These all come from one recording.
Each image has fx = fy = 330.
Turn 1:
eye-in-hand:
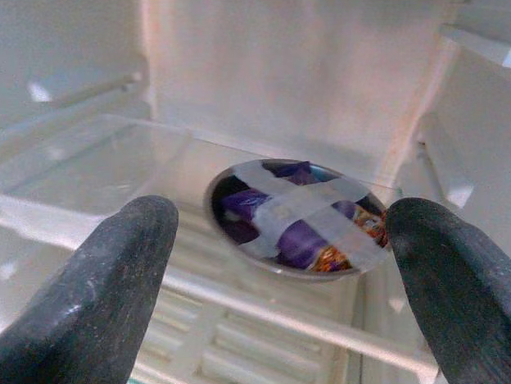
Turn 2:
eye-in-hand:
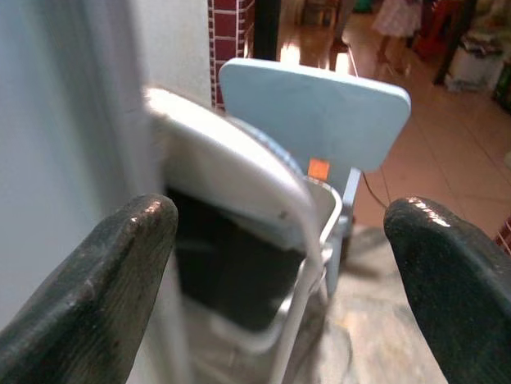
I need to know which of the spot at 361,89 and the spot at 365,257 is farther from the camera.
spot at 365,257
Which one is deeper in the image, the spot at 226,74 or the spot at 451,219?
spot at 226,74
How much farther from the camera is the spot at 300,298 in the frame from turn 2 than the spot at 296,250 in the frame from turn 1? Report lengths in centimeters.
27.4
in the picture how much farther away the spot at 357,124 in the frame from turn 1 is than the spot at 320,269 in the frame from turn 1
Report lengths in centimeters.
15.7
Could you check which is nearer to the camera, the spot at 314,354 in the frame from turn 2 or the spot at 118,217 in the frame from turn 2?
spot at 118,217 in the frame from turn 2
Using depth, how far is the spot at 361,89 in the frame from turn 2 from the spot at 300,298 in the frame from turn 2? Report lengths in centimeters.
38.4
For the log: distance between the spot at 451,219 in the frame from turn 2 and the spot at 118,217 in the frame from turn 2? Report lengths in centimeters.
7.9
